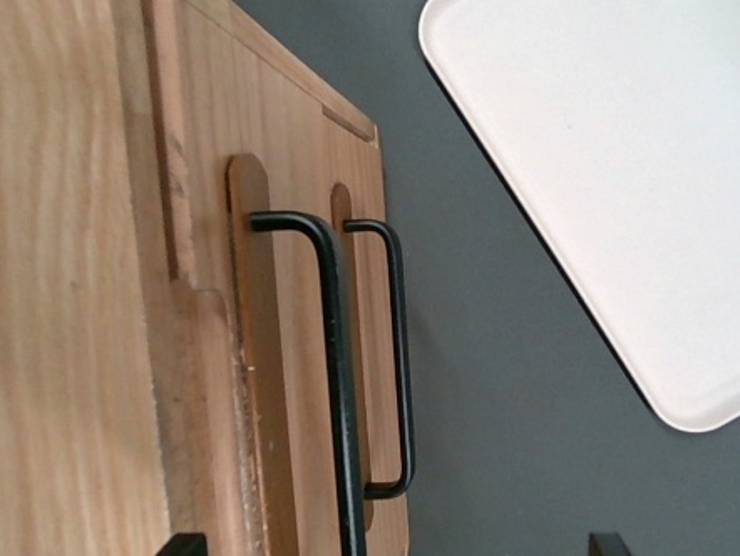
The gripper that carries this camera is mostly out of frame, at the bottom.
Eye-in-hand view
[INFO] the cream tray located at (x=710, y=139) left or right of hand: Right
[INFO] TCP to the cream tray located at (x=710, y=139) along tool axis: 13 in
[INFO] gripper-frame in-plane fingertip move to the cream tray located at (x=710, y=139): 8 in right; 6 in up
